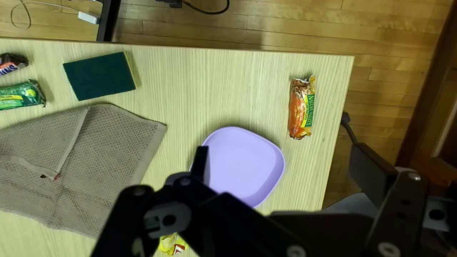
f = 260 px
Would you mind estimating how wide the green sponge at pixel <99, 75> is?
It measures about 0.069 m.

